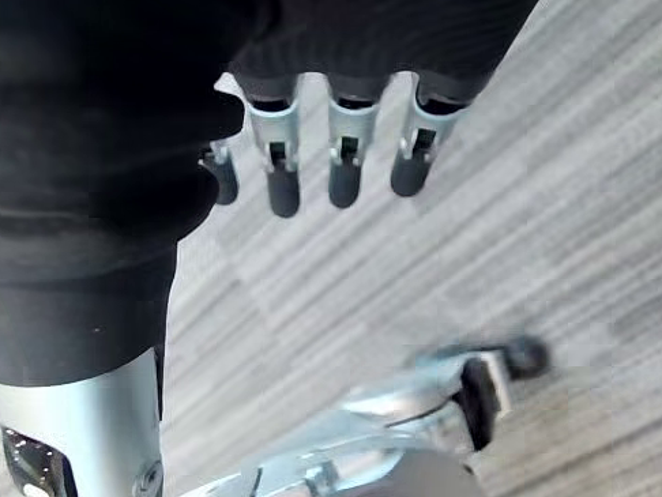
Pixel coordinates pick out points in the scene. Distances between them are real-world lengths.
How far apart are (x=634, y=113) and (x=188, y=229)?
23.29 inches

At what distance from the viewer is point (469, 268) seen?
21.97 inches

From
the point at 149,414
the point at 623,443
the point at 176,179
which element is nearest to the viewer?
the point at 176,179

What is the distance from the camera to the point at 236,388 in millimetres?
736

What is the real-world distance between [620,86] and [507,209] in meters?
0.190

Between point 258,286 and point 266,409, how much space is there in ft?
0.705

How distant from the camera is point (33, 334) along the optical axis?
6.8 cm

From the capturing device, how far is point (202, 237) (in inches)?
32.60

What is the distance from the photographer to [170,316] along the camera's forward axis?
845 mm

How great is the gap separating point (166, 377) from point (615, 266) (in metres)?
0.795

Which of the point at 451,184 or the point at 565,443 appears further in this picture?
the point at 451,184

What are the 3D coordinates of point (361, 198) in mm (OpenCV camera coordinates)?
(49, -80, 656)

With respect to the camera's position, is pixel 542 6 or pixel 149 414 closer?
pixel 149 414

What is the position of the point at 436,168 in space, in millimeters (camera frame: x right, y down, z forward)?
(154, -117, 601)

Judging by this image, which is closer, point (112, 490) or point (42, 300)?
point (42, 300)

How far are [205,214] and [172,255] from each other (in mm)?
16

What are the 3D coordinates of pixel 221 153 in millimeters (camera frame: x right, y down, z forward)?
(-60, -52, 228)

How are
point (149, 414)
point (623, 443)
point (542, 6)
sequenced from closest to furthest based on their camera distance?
1. point (149, 414)
2. point (623, 443)
3. point (542, 6)

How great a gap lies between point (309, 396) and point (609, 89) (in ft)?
1.958

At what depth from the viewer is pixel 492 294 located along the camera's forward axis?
539 millimetres

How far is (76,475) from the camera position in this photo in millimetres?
134

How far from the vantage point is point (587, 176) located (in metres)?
0.504

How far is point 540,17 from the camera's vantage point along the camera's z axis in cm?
55.8
